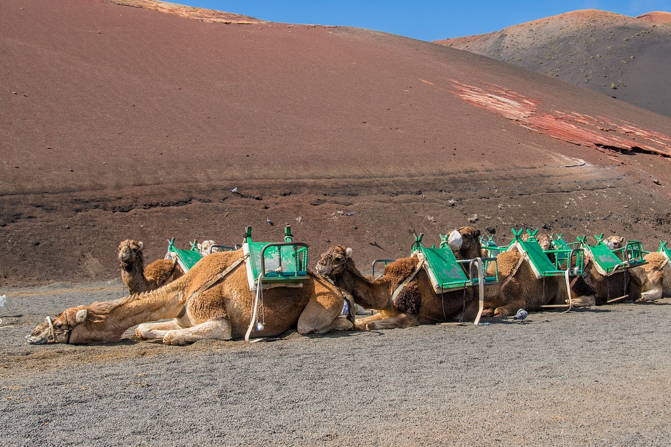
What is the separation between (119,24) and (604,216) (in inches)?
1293

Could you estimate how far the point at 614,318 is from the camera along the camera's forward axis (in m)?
11.0

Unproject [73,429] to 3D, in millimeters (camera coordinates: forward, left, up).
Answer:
(5203, 1947, -1531)

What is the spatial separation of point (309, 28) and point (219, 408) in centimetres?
5698

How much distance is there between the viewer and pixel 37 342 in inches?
317

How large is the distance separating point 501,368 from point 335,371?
176 centimetres

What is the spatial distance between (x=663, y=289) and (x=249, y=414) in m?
11.3

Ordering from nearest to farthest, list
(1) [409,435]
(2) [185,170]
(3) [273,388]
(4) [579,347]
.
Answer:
(1) [409,435] → (3) [273,388] → (4) [579,347] → (2) [185,170]

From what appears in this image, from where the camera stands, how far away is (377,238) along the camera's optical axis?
24.9m

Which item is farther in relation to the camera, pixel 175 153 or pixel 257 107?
pixel 257 107

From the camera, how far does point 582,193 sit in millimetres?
31312

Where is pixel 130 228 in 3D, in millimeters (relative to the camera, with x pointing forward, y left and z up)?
(22740, 6699, -174)

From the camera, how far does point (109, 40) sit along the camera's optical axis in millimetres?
41486

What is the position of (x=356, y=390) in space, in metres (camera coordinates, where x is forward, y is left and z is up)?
(6.36, -0.20, -1.54)

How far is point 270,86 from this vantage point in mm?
39480

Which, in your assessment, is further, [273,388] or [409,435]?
[273,388]

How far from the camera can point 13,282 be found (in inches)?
741

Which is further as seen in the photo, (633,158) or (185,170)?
(633,158)

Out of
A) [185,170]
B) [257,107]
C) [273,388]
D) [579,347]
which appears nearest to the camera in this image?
[273,388]

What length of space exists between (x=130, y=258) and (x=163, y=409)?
4.22 meters

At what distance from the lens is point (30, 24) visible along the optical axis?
41234mm

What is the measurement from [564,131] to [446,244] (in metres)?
33.2

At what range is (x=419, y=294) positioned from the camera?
9.99 metres
